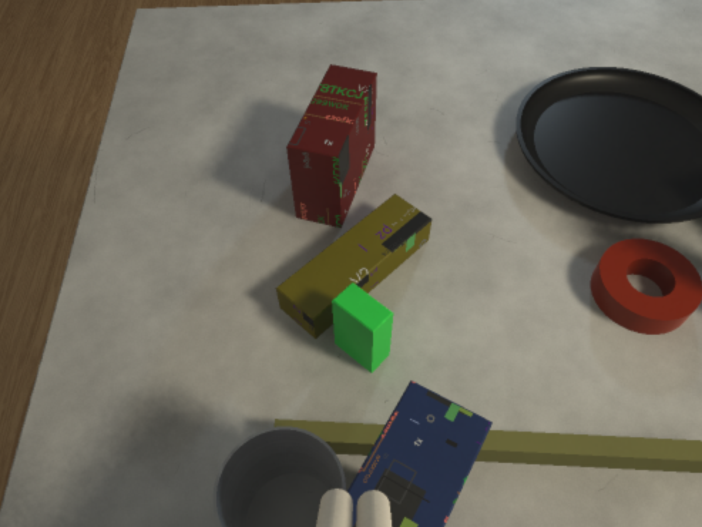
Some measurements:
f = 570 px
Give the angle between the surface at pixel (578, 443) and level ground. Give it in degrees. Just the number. 0
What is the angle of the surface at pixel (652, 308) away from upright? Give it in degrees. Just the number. 90
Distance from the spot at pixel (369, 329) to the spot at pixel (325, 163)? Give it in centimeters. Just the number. 12.5
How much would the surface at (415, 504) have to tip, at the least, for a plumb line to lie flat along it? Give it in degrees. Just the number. 90
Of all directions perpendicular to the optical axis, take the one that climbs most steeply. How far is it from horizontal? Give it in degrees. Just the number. 37
